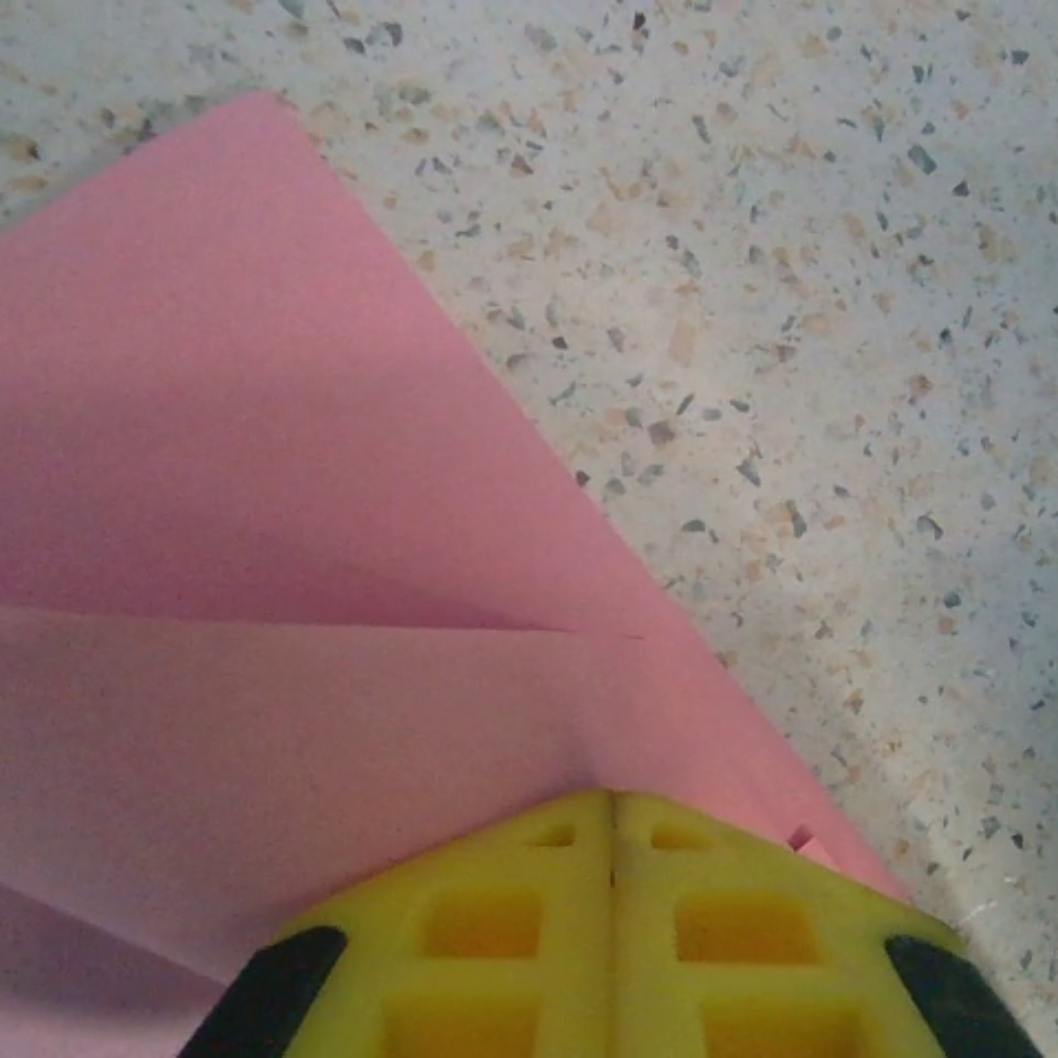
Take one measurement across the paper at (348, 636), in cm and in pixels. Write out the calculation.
Real span ≈ 6.3 cm
Opposite edges: (23, 895), (564, 466)
Span in the image = √((564 − 23)² + (895 − 466)²) = 690 px
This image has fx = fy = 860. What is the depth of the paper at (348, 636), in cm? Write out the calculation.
Distance from the camera = focal length × real span / span in the image = 860 × 6.3 / 690 = 7.9 cm
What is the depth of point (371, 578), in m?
0.09
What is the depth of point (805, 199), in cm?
11.2
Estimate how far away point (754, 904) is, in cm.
7.1
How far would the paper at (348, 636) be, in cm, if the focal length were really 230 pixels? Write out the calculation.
Distance from the camera = focal length × real span / span in the image = 230 × 6.3 / 690 = 2.1 cm
